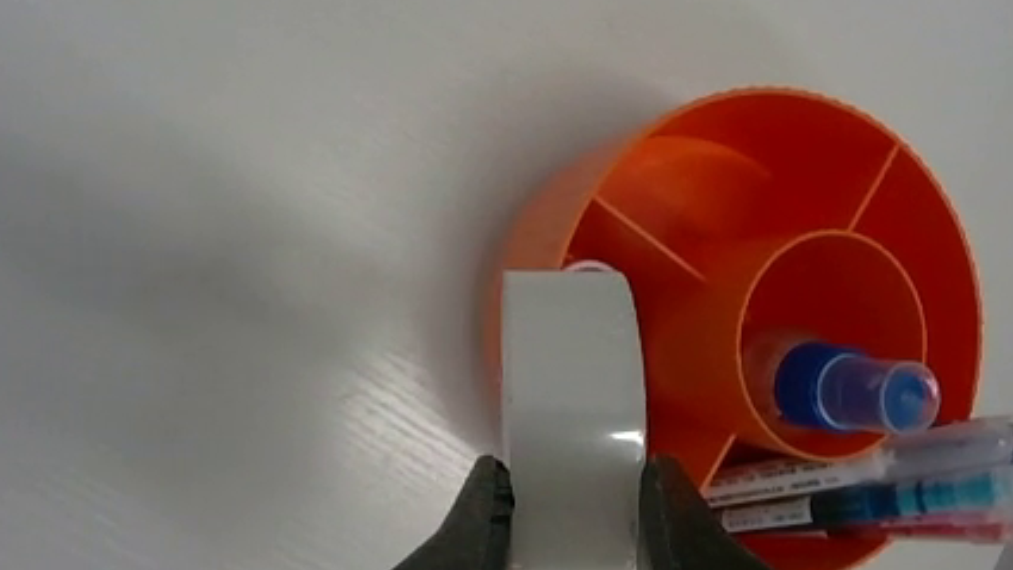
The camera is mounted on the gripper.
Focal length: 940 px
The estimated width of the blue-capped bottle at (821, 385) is 2.1 cm.
